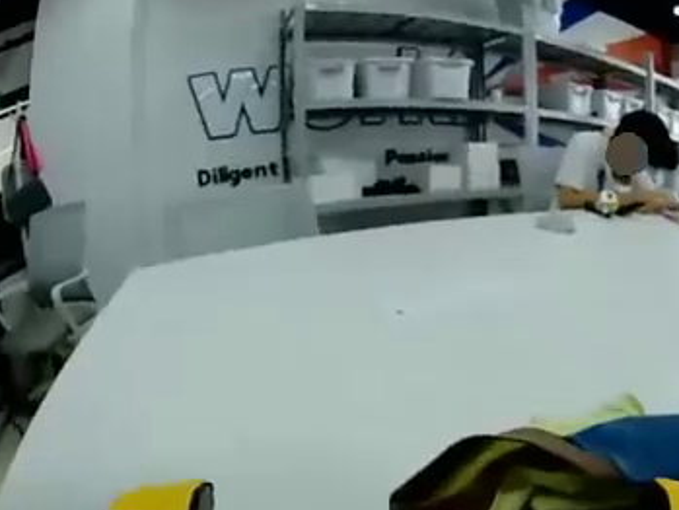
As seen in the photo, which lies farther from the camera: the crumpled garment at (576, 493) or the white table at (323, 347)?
white table
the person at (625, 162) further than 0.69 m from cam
Yes
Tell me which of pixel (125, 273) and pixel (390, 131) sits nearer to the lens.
pixel (125, 273)
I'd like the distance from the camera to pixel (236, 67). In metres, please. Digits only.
2.44
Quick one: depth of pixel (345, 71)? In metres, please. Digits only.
2.10
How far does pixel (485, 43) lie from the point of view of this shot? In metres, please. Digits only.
2.71
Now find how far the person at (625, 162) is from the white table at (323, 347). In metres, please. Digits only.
1.45
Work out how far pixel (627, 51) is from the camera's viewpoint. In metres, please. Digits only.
3.29
